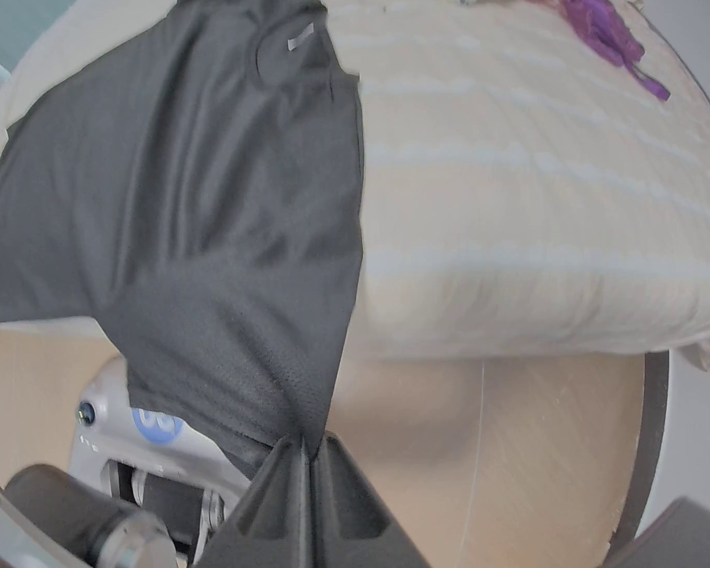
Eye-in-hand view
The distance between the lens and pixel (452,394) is 570 mm.
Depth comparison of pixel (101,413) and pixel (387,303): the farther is pixel (101,413).
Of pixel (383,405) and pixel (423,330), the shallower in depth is pixel (423,330).
